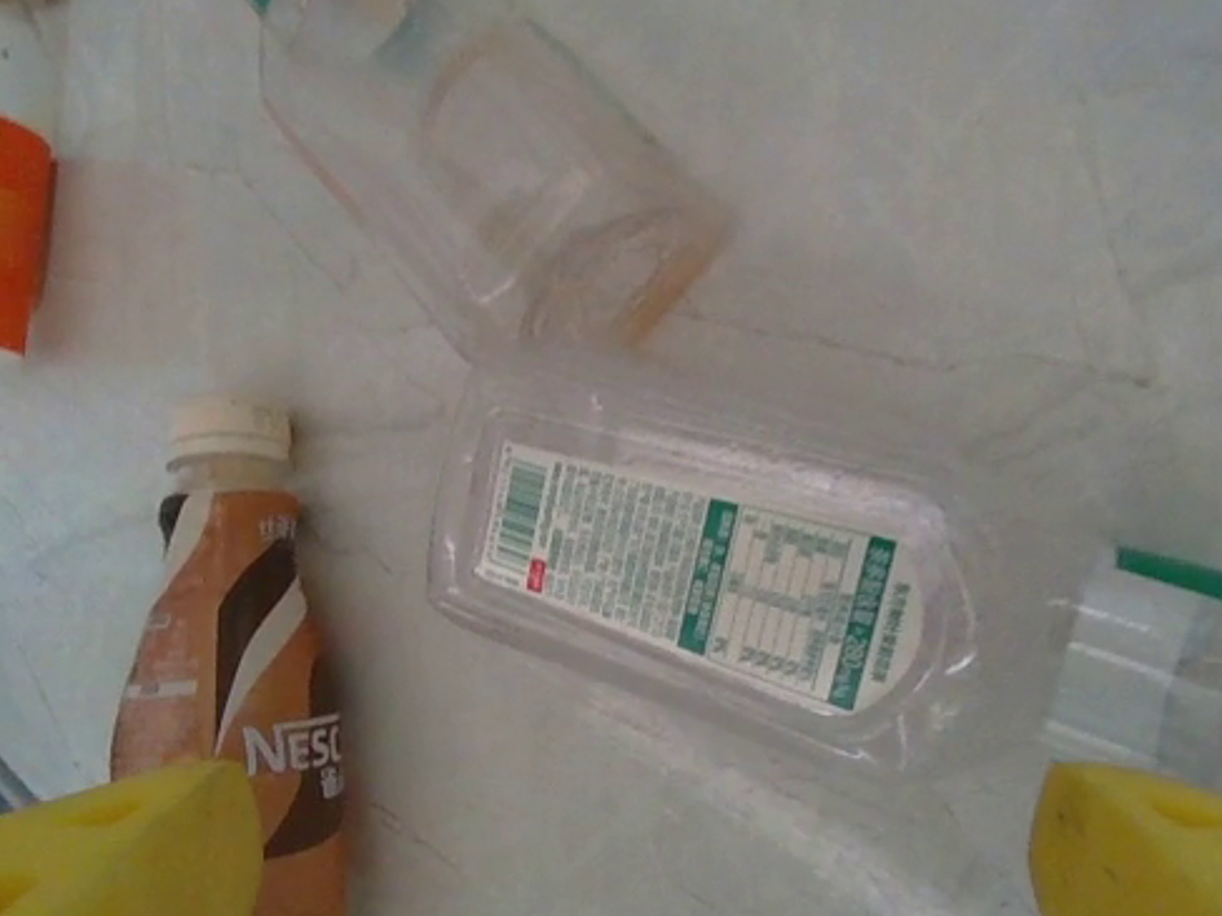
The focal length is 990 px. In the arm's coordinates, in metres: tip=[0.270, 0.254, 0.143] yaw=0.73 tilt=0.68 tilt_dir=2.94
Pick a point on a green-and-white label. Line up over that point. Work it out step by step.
Green-and-white label: pixel (796, 603)
Where the gripper would land: (842, 693)
Gap right in the picture ≈ -0.006 m
Gap up in the picture ≈ 0.015 m
Picture right, in the arm's axes = (cos(yaw), sin(yaw)) = (cos(0.73), sin(0.73)) = (0.745, 0.667)
Picture up, in the arm's axes = (-sin(yaw), cos(yaw)) = (-0.667, 0.745)
Move = gap right · picture right + gap up · picture up = -0.006 · (0.745, 0.667) + 0.015 · (-0.667, 0.745) = (-0.014, 0.007) m
New position = tip + move = (0.270, 0.254) + (-0.014, 0.007) = (0.256, 0.261) m
Distance to move = √((-0.014)² + 0.007²) = 0.016 m
Lined up before moving (within 0.02 m)? 0.016 < 0.02, so yes
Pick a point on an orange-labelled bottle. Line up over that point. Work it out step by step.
Orange-labelled bottle: pixel (232, 681)
Where the gripper would land: (842, 693)
Gap right in the picture ≈ -0.159 m
Gap up in the picture ≈ -0.011 m
Picture right, in the arm's axes = (cos(yaw), sin(yaw)) = (cos(0.73), sin(0.73)) = (0.745, 0.667)
Picture up, in the arm's axes = (-sin(yaw), cos(yaw)) = (-0.667, 0.745)
Move = gap right · picture right + gap up · picture up = -0.159 · (0.745, 0.667) + (-0.011) · (-0.667, 0.745) = (-0.111, -0.114) m
New position = tip + move = (0.270, 0.254) + (-0.111, -0.114) = (0.159, 0.140) m
Distance to move = √((-0.111)² + (-0.114)²) = 0.159 m
Lined up before moving (within 0.02 m)? 0.159 ≥ 0.02, so no
